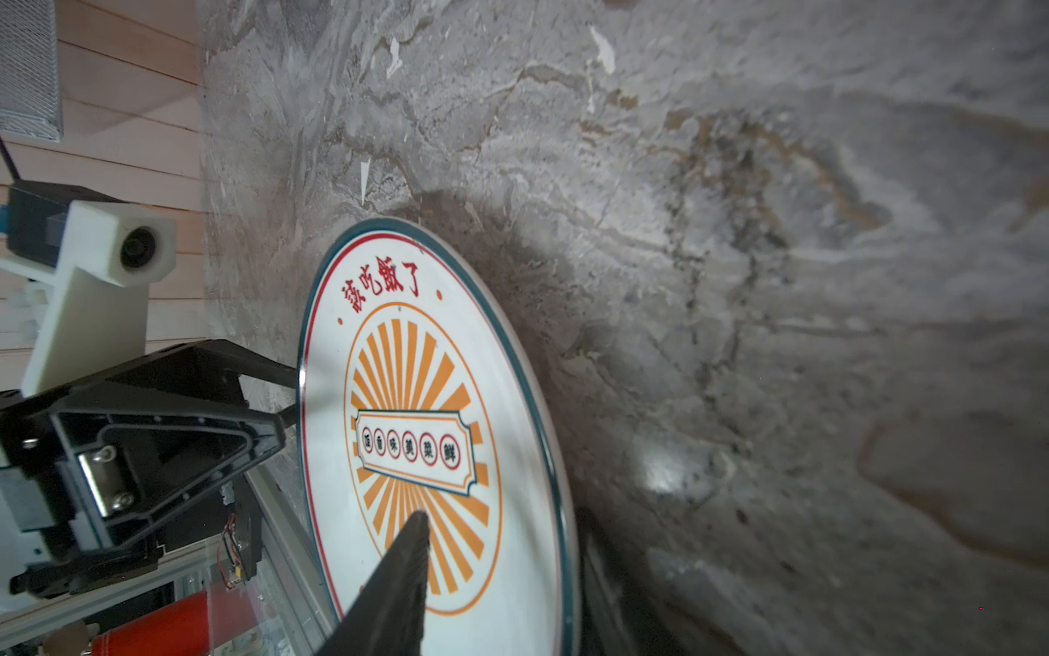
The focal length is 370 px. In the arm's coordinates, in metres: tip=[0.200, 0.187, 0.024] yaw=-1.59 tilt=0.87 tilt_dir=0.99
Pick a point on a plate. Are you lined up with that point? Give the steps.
Plate: pixel (428, 429)
Where the gripper would land, going straight down: (517, 525)
Error right in the image ≈ -0.050 m
Error up in the image ≈ 0.012 m
Image right, in the arm's axes = (cos(yaw), sin(yaw)) = (cos(-1.59), sin(-1.59)) = (-0.019, -1.000)
Image up, in the arm's axes = (-sin(yaw), cos(yaw)) = (1.000, -0.019)
Move = error right × image right + error up × image up = -0.050 × (-0.019, -1.000) + 0.012 × (1.000, -0.019) = (0.013, 0.050) m
Goal = tip + move = (0.200, 0.187) + (0.013, 0.050) = (0.213, 0.237) m
Length of the move = √(0.013² + 0.050²) = 0.052 m
Lined up (within 0.02 m)? 0.052 ≥ 0.02, so no
